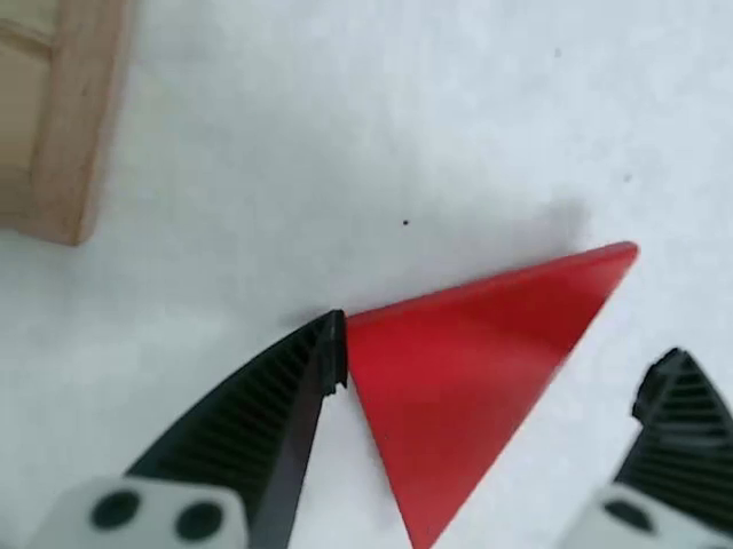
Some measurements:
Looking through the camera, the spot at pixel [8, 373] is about 12.5cm away.
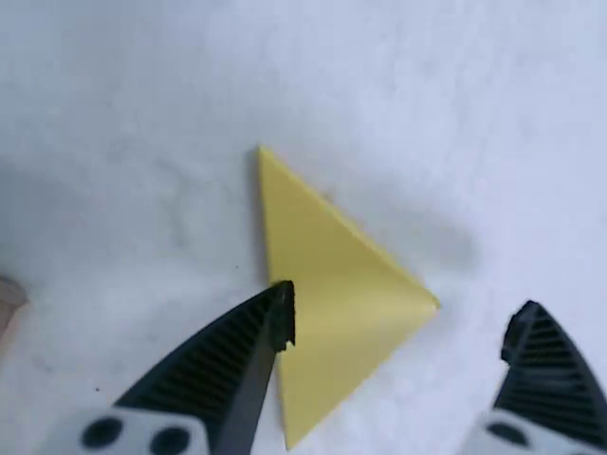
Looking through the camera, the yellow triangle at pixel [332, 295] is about 12.6cm away.
